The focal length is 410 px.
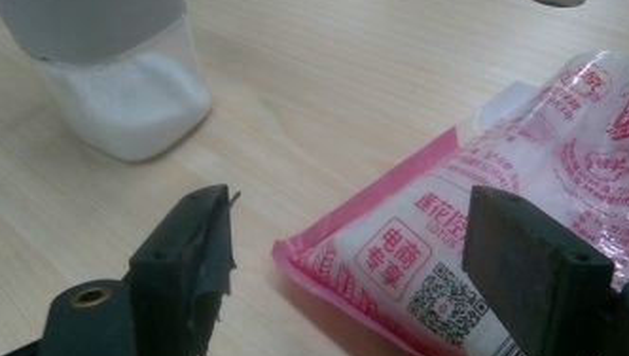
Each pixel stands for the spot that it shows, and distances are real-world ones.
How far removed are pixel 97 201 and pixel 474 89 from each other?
0.781 ft

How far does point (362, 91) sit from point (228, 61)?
10.2 centimetres

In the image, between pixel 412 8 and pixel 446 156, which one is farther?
pixel 412 8

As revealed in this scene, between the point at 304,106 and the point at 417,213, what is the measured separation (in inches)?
5.29

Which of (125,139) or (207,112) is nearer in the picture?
(125,139)

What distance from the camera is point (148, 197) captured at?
0.715 feet

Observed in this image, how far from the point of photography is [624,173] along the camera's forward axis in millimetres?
162

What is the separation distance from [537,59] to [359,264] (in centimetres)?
22.8

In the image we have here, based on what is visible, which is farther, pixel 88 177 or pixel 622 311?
pixel 88 177

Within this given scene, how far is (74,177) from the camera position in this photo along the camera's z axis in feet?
0.750

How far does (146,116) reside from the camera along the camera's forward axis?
218mm

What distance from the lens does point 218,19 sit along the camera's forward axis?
0.340m

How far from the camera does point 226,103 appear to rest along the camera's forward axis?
268 millimetres

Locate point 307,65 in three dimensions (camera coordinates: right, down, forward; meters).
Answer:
(-0.005, -0.080, 0.295)

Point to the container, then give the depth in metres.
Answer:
(116,61), 0.189 metres

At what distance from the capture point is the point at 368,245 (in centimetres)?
15.7

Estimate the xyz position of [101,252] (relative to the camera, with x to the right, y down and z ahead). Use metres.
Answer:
(-0.103, 0.036, 0.196)

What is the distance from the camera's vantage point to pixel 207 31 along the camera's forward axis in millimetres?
328
